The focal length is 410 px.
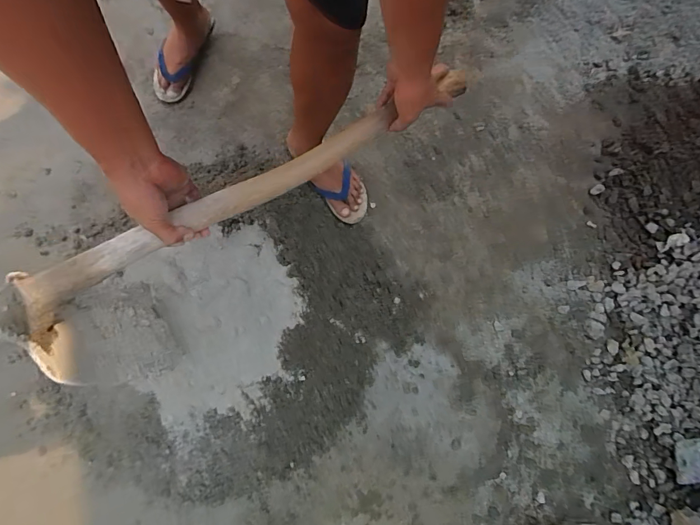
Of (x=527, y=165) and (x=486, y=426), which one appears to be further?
(x=527, y=165)

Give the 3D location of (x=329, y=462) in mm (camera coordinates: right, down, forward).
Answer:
(-42, 432, 883)

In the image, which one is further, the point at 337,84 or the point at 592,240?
the point at 592,240

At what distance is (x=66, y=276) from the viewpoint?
488 millimetres

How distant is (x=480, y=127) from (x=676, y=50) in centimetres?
51.5

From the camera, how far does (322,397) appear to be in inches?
34.08

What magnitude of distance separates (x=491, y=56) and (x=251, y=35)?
0.64 metres

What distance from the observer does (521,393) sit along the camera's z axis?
2.911 feet

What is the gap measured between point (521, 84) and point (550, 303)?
57.0 cm

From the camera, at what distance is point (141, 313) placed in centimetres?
69.3

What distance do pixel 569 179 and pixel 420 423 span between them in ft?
2.27

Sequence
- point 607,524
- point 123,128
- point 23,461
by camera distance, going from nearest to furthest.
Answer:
point 123,128 < point 607,524 < point 23,461

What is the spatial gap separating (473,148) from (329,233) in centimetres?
42.9

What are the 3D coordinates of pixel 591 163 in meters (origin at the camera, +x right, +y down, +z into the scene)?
(0.613, -0.251, 1.004)

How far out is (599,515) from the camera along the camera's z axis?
82.8 cm

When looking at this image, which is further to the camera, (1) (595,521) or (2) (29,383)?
(2) (29,383)

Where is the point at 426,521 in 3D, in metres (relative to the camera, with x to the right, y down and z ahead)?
(0.162, 0.545, 0.847)

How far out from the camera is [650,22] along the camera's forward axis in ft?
3.22

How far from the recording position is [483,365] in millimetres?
902

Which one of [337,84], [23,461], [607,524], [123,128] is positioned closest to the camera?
[123,128]

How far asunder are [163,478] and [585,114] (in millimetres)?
1350

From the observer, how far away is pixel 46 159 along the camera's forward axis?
3.645 feet

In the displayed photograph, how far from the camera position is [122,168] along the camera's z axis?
0.44 metres
